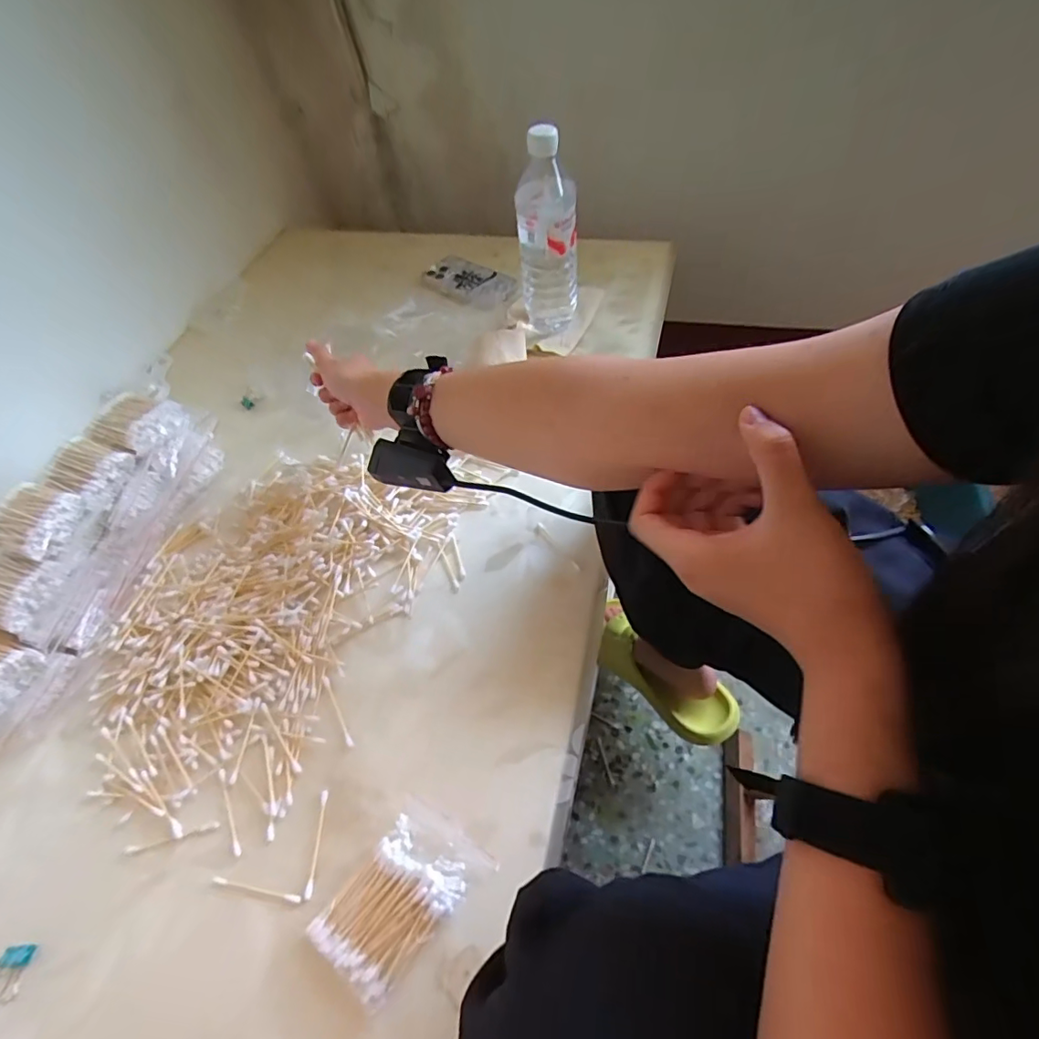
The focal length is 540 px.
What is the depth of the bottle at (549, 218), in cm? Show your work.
Opposite edges: (544, 123), (548, 337)
Actual size ~ 24.6 cm
Size in the image = sqrt((548 - 544)**2 + (337 - 123)**2) = 214 px
Depth = focal length * actual size / size in the image = 540 * 24.6 / 214 = 62.1 cm
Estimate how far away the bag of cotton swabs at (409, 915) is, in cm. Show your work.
Opposite edges: (457, 829), (336, 969)
Actual size ~ 12.5 cm
Size in the image = sqrt((457 - 336)**2 + (969 - 829)**2) = 185 px
Depth = focal length * actual size / size in the image = 540 * 12.5 / 185 = 36.5 cm
